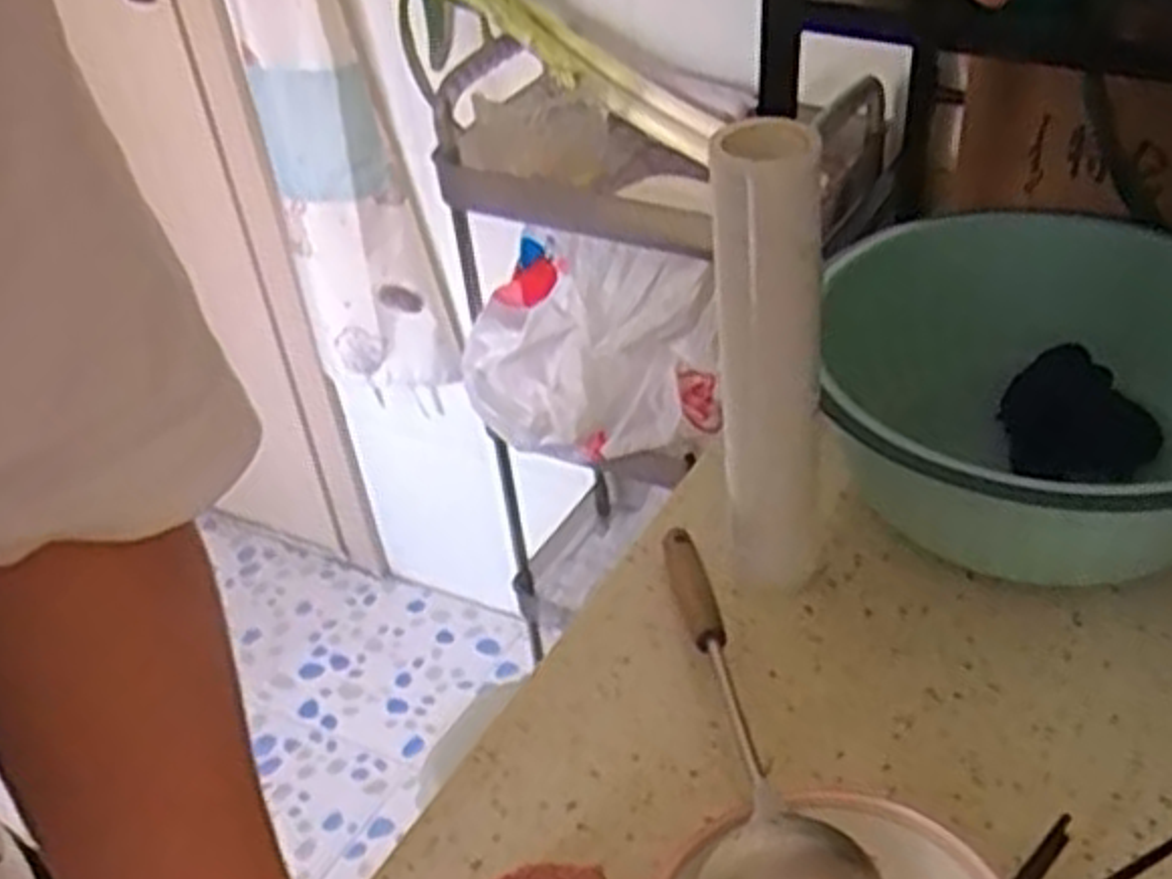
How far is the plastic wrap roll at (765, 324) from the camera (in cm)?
72.2
